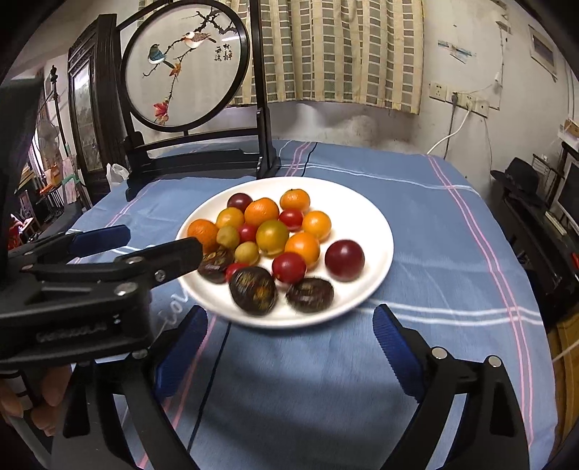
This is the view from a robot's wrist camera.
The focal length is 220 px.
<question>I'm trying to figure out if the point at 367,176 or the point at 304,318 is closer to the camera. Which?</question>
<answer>The point at 304,318.</answer>
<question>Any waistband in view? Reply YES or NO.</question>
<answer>NO.</answer>
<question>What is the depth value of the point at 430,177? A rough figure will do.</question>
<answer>41 cm.</answer>
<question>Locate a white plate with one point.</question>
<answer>376,231</answer>
